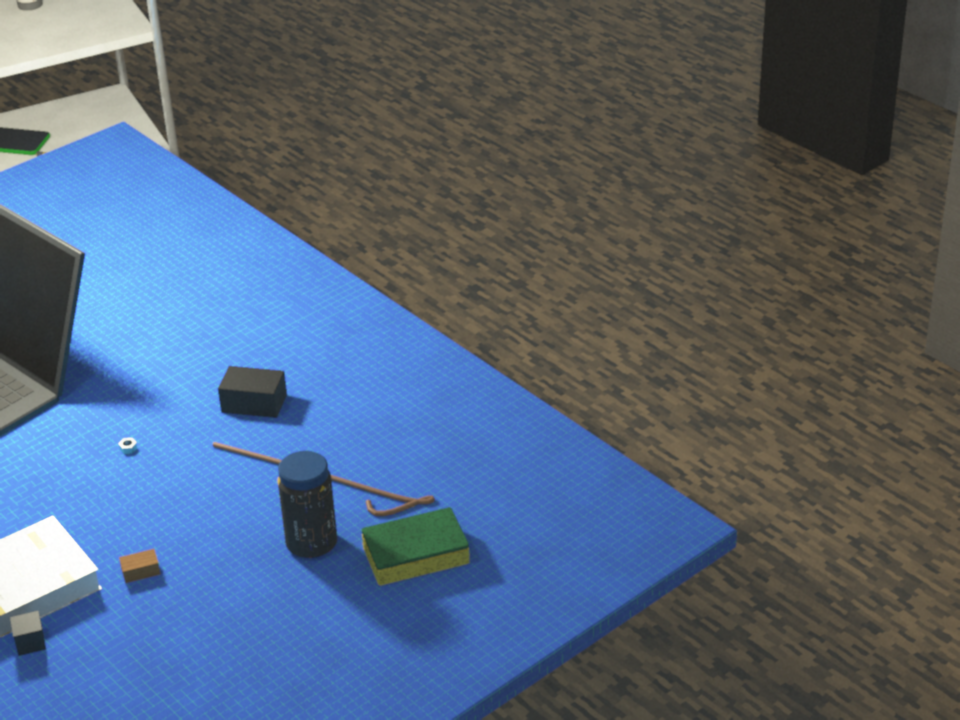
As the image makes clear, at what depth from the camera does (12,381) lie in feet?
8.146

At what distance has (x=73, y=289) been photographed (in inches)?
94.79

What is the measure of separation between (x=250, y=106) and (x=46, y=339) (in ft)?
6.508

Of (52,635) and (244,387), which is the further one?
(244,387)

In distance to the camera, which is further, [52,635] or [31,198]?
[31,198]

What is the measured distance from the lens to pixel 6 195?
288.2 cm

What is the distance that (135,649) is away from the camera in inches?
82.72

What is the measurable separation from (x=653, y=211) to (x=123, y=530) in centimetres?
193.1

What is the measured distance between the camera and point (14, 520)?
7.485 feet

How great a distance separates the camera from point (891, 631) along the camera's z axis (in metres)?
2.953

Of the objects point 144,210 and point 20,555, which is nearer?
point 20,555

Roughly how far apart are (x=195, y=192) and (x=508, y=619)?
103.9 centimetres

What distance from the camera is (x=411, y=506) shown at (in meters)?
2.273

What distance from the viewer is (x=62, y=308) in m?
2.426

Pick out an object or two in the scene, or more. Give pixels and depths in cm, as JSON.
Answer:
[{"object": "jar", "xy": [307, 504], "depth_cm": 215.3}, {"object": "sponge", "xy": [415, 546], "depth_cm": 217.6}]

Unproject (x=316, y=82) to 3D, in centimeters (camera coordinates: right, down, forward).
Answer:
(-38.5, -65.3, 444.1)

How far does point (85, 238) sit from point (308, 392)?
0.524 meters

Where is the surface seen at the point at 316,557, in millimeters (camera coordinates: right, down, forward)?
(-192, 232, 2212)
